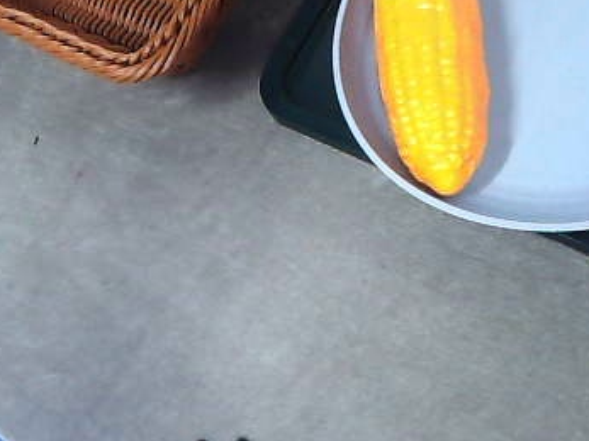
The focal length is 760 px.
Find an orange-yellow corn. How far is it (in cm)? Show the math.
Pixel: (430, 46)
Edges: (377, 55), (483, 44)
Apparent size = √((483 - 377)² + (55 - 44)²) = 107 px
True size ≈ 4.5 cm
Distance from the camera = focal length × true size / apparent size = 760 × 4.5 / 107 = 32.0 cm
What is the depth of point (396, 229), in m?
0.356
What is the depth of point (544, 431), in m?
0.308
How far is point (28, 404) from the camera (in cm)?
40.7
